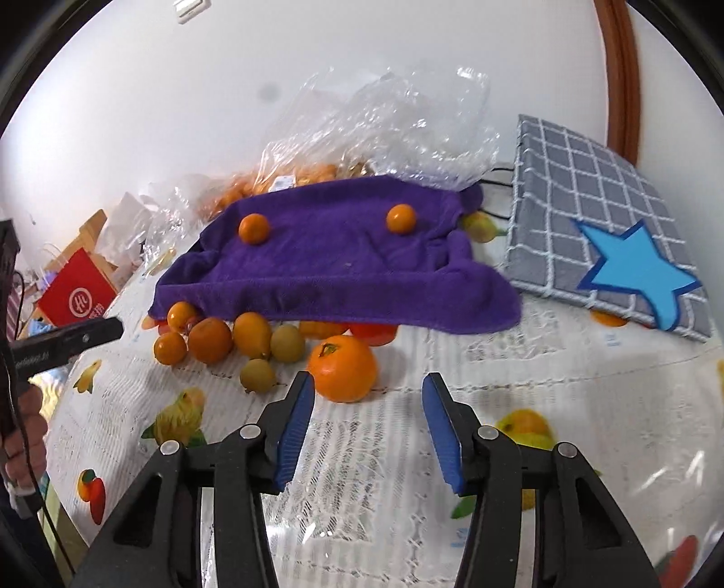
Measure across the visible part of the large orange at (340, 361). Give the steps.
Actual size ≈ 4.3 cm
Opposite edges: (330, 337), (357, 401)
Size in the image = √((357 − 330)² + (401 − 337)²) = 69 px
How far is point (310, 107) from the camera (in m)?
0.383
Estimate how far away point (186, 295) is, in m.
0.251
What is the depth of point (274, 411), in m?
0.083
